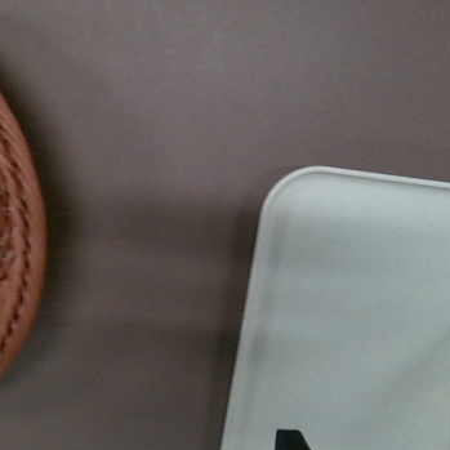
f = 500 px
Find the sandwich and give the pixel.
No sandwich in this image
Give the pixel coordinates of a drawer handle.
Not found
